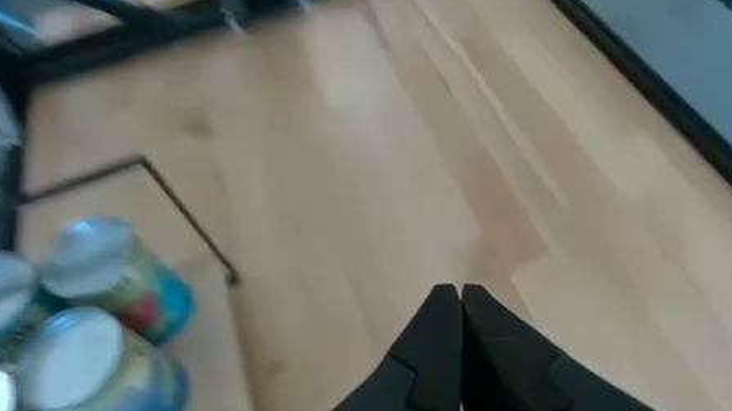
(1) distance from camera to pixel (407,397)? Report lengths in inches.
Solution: 2.4 inches
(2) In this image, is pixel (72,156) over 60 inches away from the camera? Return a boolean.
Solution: False
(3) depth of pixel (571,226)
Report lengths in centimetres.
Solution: 49.5 centimetres
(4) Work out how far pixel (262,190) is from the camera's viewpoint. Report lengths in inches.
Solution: 23.5 inches
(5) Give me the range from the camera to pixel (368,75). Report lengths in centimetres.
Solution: 67.9 centimetres
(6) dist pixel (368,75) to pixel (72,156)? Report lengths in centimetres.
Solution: 38.1 centimetres
